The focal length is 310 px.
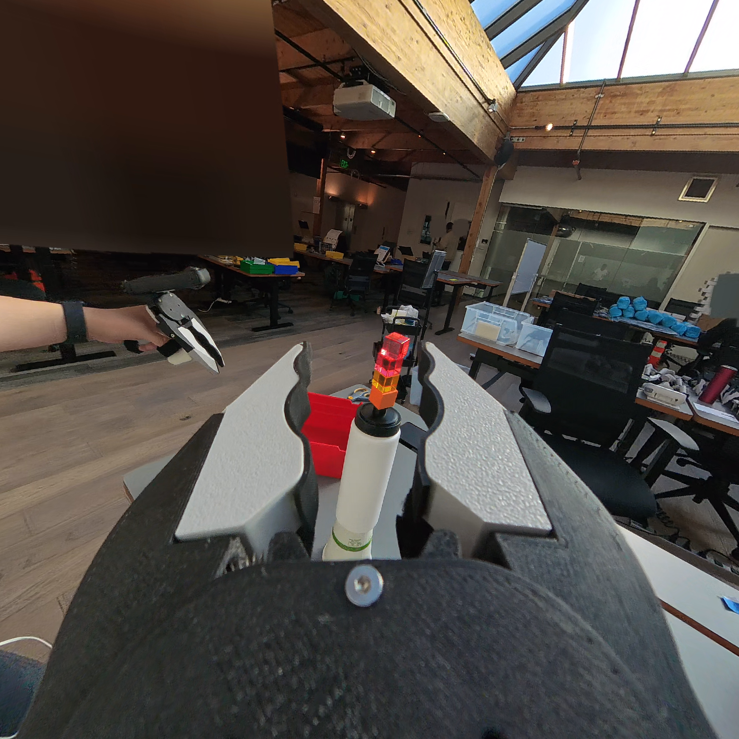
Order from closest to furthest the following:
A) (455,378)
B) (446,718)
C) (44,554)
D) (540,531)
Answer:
(446,718) < (540,531) < (455,378) < (44,554)

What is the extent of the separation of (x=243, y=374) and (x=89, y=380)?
1018 millimetres

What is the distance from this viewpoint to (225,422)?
3.48 inches

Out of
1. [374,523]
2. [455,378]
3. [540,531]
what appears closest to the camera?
[540,531]

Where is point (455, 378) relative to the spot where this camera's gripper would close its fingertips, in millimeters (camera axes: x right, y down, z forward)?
(31, 16, -47)

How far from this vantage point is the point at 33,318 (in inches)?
15.59

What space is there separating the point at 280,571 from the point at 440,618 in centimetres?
2.6

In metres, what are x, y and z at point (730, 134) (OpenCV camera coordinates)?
(5.045, -3.280, 4.335)

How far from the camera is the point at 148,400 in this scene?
2.110m

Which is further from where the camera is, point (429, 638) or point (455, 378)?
point (455, 378)

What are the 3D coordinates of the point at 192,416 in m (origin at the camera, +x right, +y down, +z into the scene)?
(-1.160, 0.309, 2.033)

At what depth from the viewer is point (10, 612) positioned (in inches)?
39.27

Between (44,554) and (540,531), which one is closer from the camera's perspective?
(540,531)

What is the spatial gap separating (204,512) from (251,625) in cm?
2.7

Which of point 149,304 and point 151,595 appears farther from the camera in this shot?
point 149,304

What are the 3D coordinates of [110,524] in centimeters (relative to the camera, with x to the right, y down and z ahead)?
(-109.0, 65.1, 130.3)

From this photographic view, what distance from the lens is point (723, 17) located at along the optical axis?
151.33 inches

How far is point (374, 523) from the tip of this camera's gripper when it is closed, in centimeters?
42.7

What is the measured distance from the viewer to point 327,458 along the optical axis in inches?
27.62

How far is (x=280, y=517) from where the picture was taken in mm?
68

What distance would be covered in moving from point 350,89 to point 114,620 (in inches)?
190.07

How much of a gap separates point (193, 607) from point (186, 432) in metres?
2.164

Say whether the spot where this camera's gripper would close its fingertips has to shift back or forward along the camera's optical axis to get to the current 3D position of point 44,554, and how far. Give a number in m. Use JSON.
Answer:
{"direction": "forward", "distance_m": 1.011}

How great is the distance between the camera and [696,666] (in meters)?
0.491

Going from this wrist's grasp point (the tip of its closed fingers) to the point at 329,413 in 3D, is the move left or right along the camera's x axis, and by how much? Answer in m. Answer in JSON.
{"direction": "left", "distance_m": 0.112}

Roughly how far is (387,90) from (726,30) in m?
4.411

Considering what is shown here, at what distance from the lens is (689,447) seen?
3.973 ft
